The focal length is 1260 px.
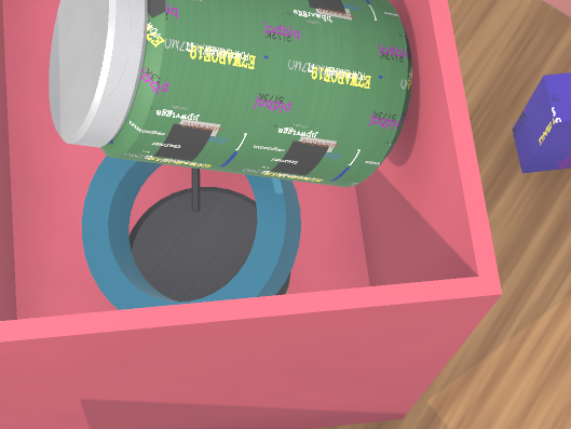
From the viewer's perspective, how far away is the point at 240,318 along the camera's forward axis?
43.6cm

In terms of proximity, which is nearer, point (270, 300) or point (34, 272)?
point (270, 300)

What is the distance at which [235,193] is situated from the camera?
65.0cm

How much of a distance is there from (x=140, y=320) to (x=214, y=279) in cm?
19.8

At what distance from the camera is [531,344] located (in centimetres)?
67.1

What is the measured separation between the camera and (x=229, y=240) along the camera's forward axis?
639mm

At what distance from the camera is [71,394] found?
0.513 m

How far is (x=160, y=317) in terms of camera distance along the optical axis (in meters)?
0.434

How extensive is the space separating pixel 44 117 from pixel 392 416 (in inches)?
9.78

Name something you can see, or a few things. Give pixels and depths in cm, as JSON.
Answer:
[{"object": "jar", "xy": [227, 68], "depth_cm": 47.1}]

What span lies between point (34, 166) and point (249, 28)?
0.244 meters

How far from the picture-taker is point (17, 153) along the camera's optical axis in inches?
26.95

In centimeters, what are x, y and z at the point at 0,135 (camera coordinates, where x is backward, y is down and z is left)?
(-64.8, -4.0, 14.6)

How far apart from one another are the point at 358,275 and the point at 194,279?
95 mm

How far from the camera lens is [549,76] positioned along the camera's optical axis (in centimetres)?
65.0

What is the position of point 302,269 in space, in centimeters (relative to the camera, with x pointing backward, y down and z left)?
(-67.3, 2.9, -0.9)
